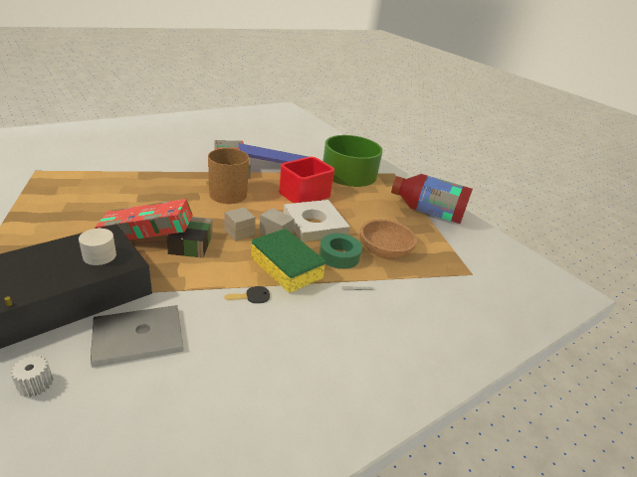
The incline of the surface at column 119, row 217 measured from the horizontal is 17 deg.
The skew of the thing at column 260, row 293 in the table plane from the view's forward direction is 71 deg.
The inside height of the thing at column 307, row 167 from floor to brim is 0.04 m.
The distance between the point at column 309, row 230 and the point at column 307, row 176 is 0.17 m.
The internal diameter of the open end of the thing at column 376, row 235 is 0.07 m.
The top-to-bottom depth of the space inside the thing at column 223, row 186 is 0.06 m.
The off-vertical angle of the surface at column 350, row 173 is 1 deg.
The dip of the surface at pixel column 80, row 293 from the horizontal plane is 89 deg.
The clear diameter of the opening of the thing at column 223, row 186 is 0.06 m.
